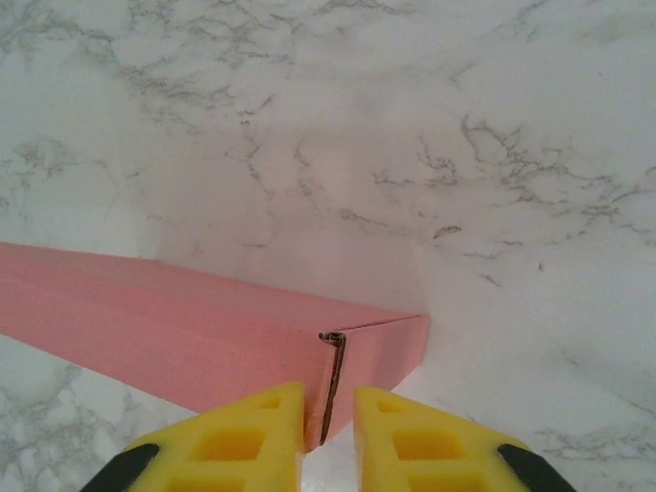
The point at 72,181 or the point at 548,79: which one is farther away from the camera?
=> The point at 72,181.
how much further back is the point at 187,204 compared to the point at 562,138
Use cm.
=> 9.0 cm.
What's the straight distance from the point at 596,95 over to the point at 164,210? Use cm.
=> 27.5 cm.
